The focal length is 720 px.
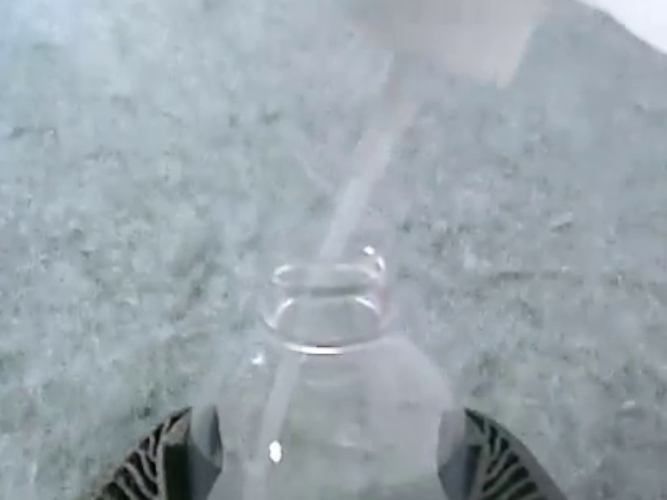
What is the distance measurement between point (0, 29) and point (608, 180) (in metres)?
0.272

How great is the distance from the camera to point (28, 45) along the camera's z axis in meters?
0.322

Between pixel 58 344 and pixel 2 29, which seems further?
pixel 2 29

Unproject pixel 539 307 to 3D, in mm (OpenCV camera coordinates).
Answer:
(75, 21, 260)

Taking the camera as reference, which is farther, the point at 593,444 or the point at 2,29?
the point at 2,29

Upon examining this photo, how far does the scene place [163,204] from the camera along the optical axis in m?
0.271

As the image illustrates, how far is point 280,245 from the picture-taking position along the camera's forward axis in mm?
263

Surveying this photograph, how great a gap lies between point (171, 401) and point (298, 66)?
177mm

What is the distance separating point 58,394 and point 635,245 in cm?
21.9

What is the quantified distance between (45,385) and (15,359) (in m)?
0.014

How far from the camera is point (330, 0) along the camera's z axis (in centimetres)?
37.5

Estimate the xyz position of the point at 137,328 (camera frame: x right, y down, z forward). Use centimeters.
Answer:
(-6.3, 2.6, 23.6)

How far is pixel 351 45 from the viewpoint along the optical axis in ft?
1.150

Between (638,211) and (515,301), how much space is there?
0.081m

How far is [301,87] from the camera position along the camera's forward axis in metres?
0.326

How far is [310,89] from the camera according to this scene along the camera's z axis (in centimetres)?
32.6

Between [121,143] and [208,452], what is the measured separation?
199 millimetres

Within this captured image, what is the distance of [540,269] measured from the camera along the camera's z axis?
0.273 meters

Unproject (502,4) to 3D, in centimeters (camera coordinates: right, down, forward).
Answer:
(2.2, -3.2, 9.6)

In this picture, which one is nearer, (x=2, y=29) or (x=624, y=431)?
(x=624, y=431)

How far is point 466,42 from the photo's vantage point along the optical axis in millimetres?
99
